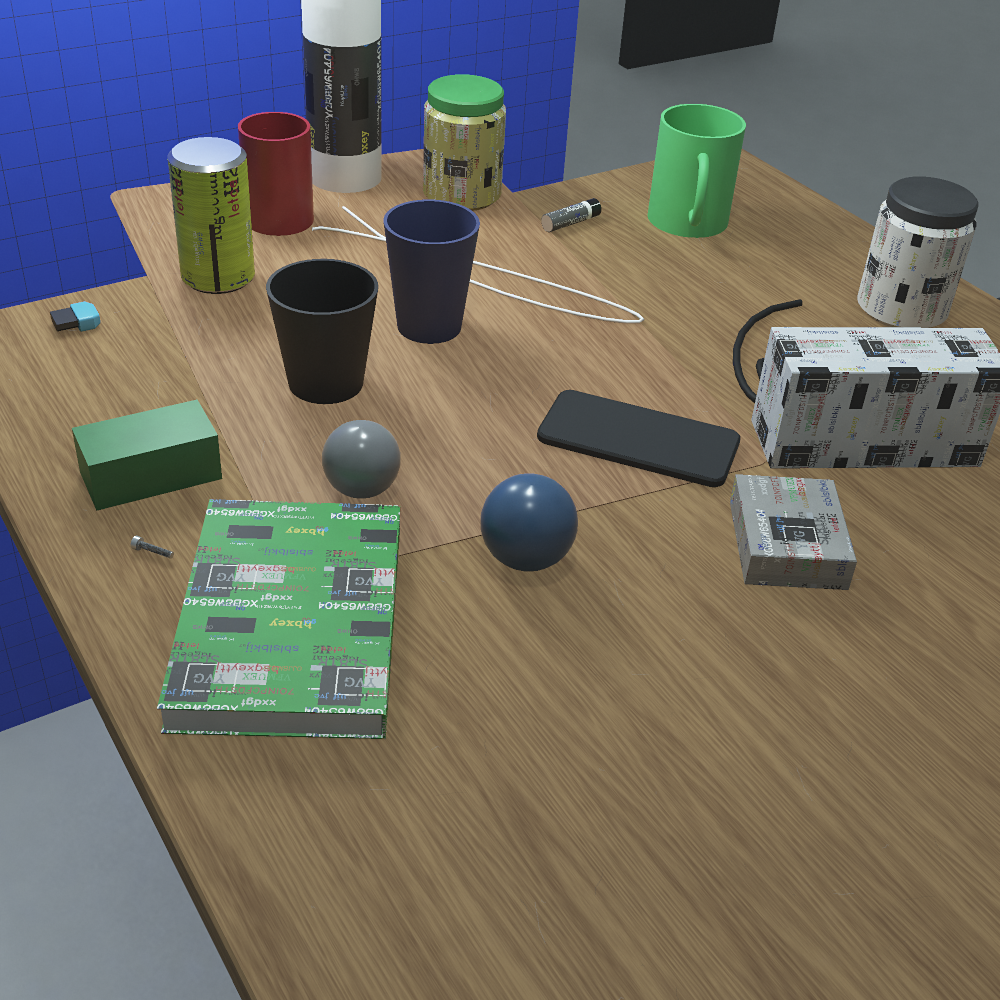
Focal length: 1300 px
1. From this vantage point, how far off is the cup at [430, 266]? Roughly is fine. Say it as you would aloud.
One hundred six centimetres.
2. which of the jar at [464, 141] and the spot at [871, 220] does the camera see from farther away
The spot at [871, 220].
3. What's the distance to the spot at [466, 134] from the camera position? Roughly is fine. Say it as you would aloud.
One hundred twenty-six centimetres.
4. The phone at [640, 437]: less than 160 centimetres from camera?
Yes.
